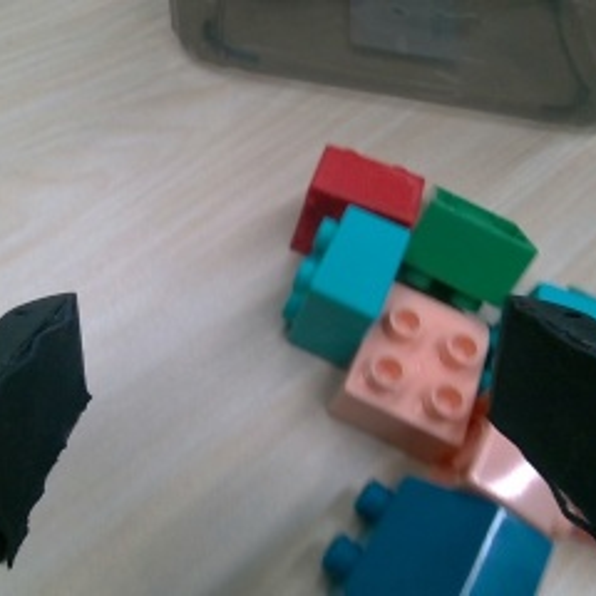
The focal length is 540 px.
Checking: how far is the toy at (343, 276) from my camera right now? A rough figure will do.
Answer: 139 mm
What width must the gripper clear to close on the toy at (343, 276)? A rough figure will do.
Answer: 23 mm
What's the end-to-end length of the toy at (343, 276)? A rough figure will do.
Answer: 41 mm
